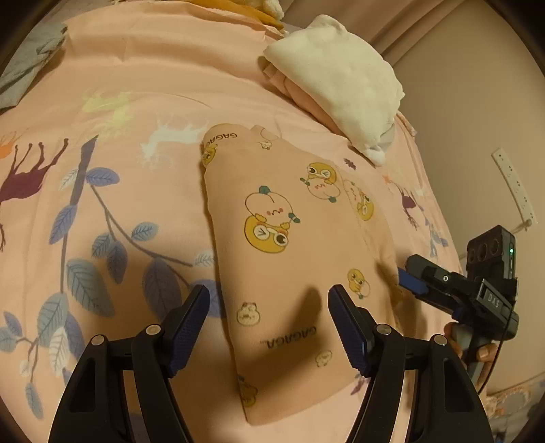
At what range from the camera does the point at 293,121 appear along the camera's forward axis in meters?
0.275

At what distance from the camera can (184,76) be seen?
21.3cm

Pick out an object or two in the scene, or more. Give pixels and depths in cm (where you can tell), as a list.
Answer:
- small pink garment (299,259): 14.1 cm
- power strip (514,184)
- pink bedsheet (136,102): 15.6 cm
- cream garment (337,82): 26.1 cm

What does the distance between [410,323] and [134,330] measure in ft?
0.961

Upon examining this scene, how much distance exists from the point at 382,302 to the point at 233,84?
34.2 cm

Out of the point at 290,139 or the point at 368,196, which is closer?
the point at 368,196

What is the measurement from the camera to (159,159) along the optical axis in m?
0.150

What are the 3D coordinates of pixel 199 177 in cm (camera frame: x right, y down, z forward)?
(-5.9, -4.6, 16.1)

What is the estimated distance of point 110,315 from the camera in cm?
8.8

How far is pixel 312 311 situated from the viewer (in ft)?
0.421

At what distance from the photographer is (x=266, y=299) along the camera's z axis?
0.119 metres

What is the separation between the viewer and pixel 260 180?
150 mm

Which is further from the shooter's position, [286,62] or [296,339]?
[286,62]

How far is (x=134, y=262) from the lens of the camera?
111 mm

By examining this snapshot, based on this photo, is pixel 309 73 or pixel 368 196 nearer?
pixel 368 196

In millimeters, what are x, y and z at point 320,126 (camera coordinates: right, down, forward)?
(81, -179, 310)

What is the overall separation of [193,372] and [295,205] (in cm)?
13.7

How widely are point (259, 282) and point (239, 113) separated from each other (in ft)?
0.676
